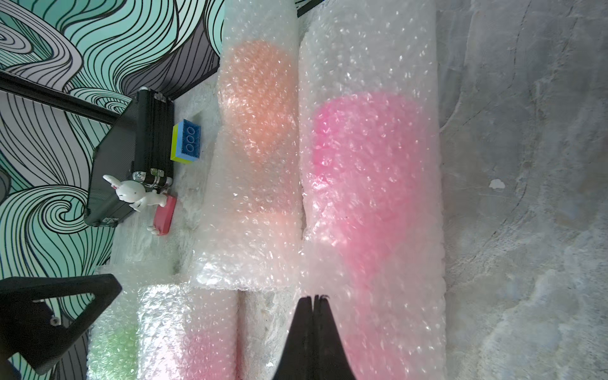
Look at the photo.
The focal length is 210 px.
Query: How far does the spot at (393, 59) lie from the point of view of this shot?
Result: 144 mm
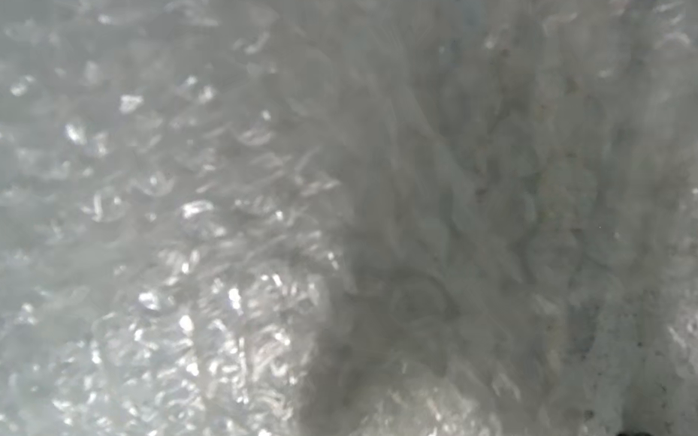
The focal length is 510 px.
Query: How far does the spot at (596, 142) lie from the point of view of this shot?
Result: 78 mm
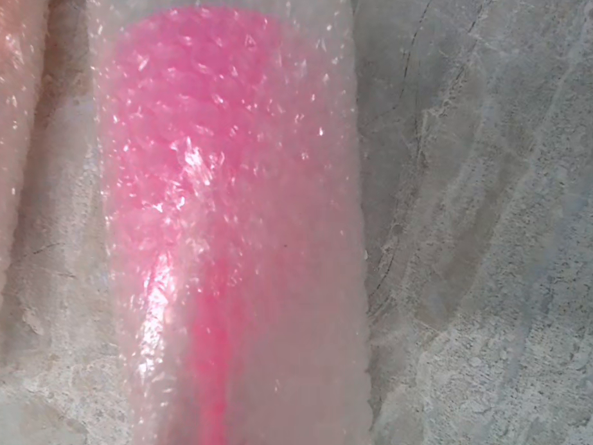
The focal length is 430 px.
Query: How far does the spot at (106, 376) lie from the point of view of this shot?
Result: 191 mm
